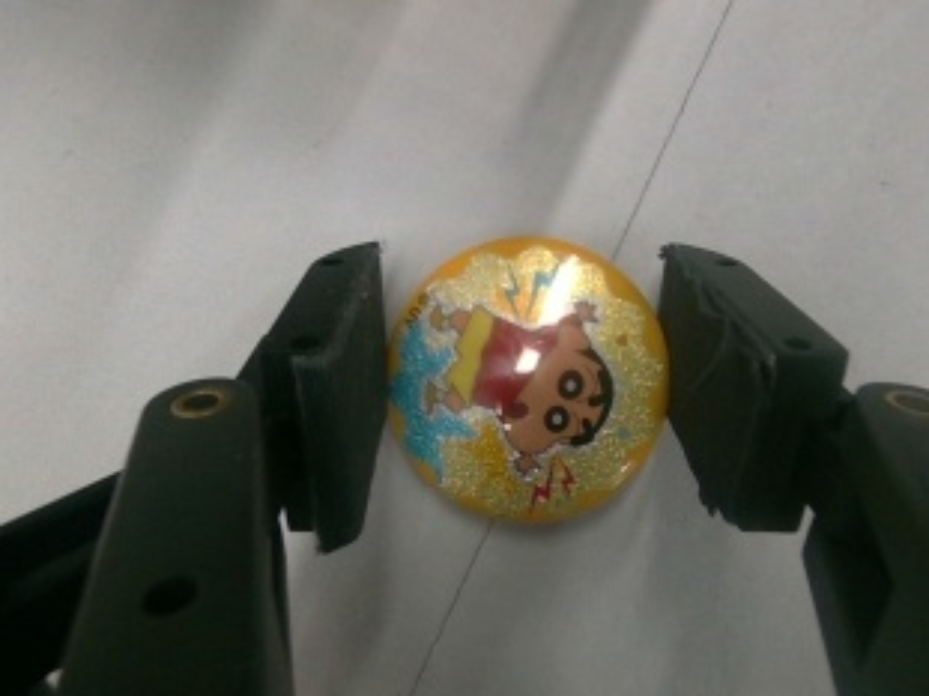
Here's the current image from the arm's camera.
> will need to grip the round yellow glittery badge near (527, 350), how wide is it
4 centimetres
